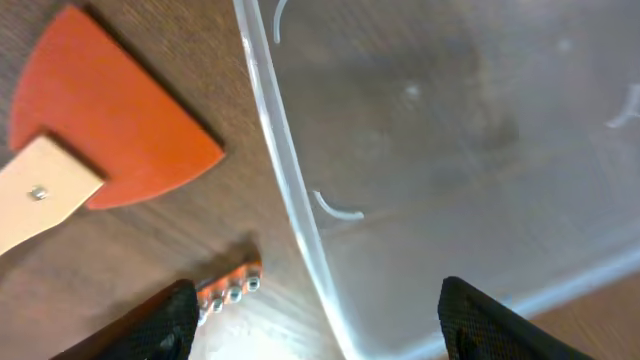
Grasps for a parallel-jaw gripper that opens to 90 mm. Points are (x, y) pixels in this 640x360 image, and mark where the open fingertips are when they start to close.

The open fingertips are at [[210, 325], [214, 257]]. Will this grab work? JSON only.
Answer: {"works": false, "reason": "slips"}

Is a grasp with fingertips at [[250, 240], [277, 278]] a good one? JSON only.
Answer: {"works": false, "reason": "slips"}

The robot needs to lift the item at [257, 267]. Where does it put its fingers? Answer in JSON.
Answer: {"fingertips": [[205, 264], [244, 303]]}

